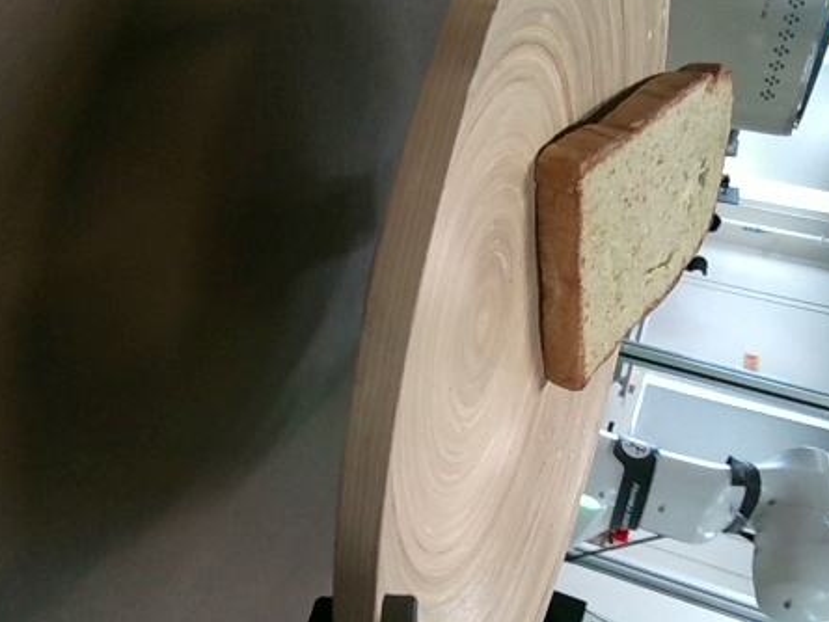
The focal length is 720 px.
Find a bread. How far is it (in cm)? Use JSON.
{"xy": [625, 181], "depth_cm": 22.5}
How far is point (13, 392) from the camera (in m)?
0.132
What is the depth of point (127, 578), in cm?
18.1
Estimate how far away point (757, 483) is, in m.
0.897
